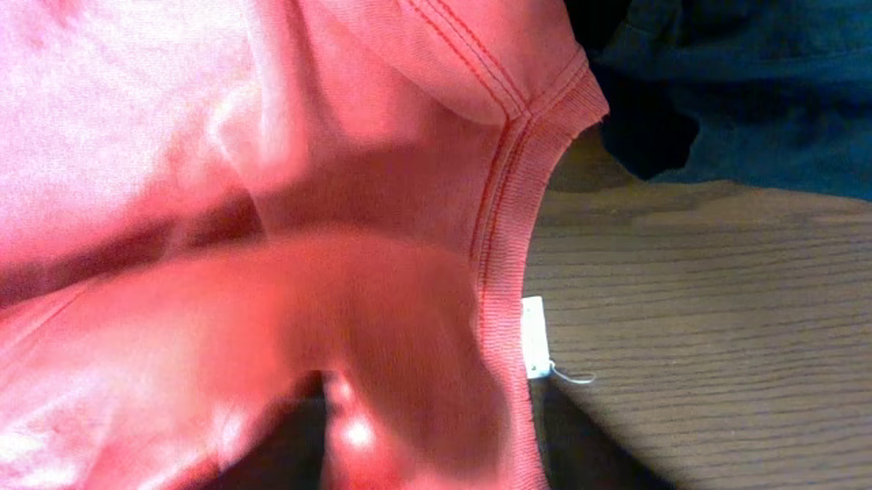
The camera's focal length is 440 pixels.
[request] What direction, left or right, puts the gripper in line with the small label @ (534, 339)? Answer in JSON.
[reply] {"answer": "right"}
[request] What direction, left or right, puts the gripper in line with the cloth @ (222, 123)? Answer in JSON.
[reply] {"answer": "left"}
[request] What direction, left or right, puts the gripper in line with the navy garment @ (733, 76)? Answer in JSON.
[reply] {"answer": "right"}
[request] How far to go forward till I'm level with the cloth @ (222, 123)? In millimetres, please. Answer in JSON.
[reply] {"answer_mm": 92}
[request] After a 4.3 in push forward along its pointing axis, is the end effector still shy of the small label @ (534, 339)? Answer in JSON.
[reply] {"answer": false}
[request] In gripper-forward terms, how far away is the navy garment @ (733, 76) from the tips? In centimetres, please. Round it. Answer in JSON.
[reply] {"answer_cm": 8}
